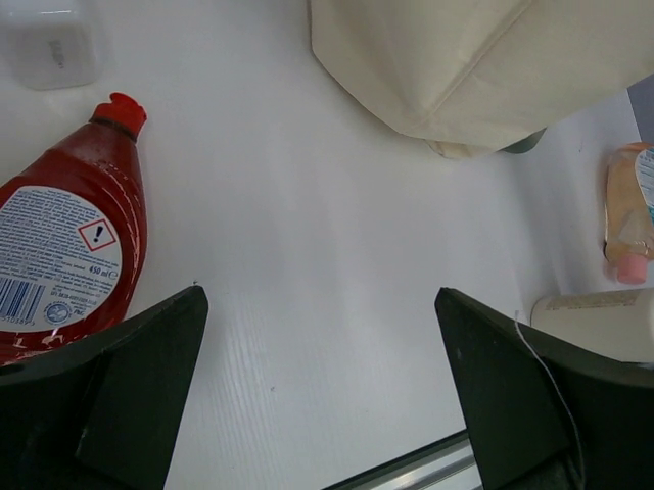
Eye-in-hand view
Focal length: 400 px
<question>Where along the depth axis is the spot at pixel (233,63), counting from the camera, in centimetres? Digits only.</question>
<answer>34.0</answer>
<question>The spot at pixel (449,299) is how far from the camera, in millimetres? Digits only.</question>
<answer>141</answer>
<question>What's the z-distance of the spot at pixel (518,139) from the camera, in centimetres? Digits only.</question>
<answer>36.4</answer>
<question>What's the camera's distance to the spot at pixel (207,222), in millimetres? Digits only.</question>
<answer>307</answer>
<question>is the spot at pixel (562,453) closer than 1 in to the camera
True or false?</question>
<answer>False.</answer>
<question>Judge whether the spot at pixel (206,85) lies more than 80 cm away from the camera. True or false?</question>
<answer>False.</answer>
